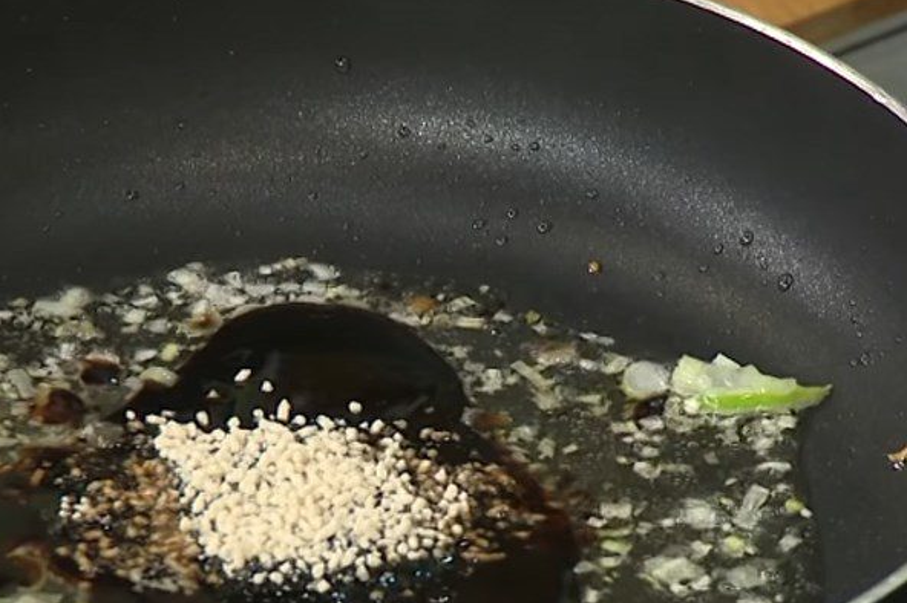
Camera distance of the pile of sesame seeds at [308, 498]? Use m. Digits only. 0.713
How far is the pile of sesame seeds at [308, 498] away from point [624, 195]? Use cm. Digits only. 13.5
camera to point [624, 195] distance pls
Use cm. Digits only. 79.5
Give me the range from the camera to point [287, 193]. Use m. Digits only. 0.805
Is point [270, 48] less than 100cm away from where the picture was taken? Yes.
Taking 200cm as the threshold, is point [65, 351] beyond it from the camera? No.
